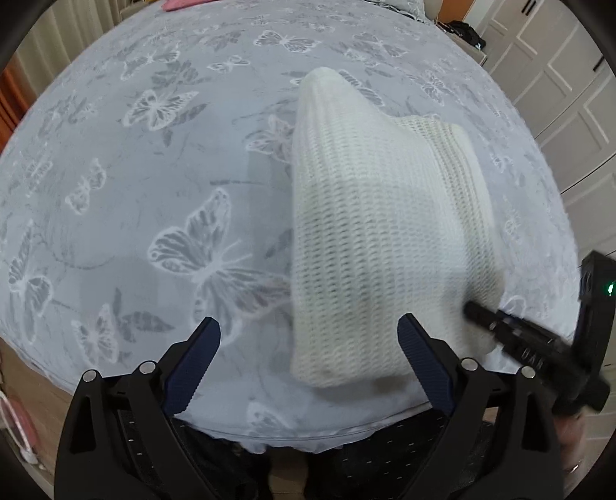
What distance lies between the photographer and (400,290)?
13.9 cm

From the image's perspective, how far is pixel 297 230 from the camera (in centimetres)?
14.8

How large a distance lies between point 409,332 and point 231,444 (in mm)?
177

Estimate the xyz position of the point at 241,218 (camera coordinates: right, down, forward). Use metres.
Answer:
(-0.059, -0.028, 0.204)

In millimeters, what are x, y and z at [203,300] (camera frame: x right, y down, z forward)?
(-84, 40, 176)

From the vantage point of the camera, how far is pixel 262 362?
17.0 cm

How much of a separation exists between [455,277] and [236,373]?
0.195m

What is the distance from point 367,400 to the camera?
0.172 m

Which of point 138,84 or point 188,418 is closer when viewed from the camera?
point 188,418

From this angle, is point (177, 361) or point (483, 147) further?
point (483, 147)

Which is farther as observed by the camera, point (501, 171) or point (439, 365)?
point (501, 171)

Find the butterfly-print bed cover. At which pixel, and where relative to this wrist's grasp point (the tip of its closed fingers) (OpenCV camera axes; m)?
(154, 174), offset (-0.158, -0.114, 0.068)

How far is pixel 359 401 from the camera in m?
0.171

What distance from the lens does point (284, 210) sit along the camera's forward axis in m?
0.213

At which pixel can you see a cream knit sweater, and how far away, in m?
(385, 230), 0.140 m

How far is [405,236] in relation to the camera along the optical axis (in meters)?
0.145

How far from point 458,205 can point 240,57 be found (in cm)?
40.2

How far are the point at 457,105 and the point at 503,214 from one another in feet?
0.874

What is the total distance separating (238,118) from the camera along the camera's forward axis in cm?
24.2
